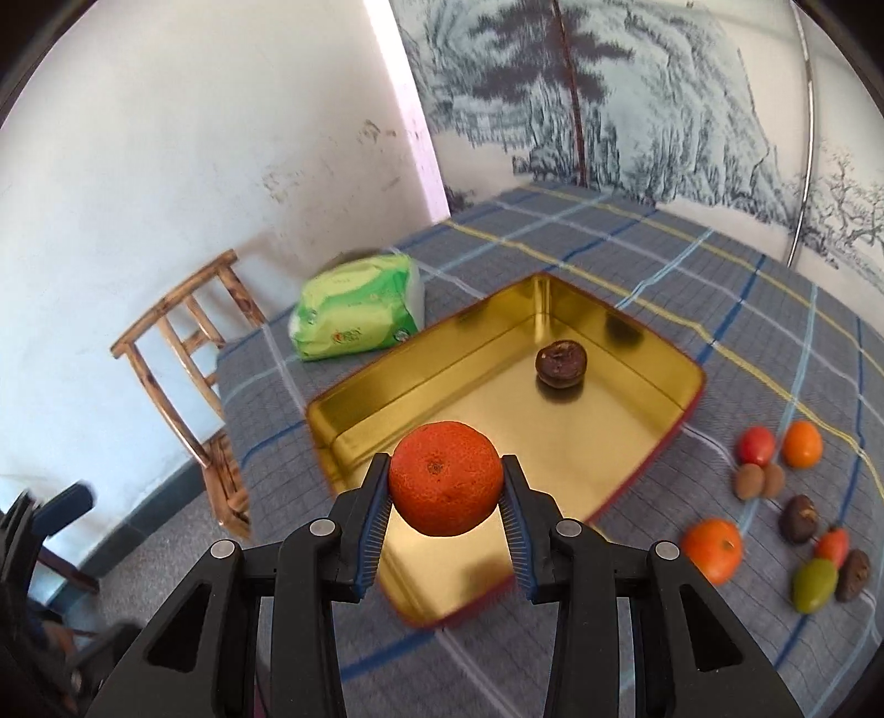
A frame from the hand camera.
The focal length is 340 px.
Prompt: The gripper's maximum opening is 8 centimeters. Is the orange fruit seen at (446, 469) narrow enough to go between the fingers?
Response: yep

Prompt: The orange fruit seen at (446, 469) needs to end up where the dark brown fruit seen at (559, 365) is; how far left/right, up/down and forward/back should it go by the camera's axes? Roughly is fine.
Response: right 9 centimeters, up 4 centimeters, forward 15 centimeters

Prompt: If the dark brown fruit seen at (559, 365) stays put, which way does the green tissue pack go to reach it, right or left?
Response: right

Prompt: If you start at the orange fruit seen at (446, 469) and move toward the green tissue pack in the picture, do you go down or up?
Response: up

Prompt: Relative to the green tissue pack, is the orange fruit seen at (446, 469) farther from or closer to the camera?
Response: closer

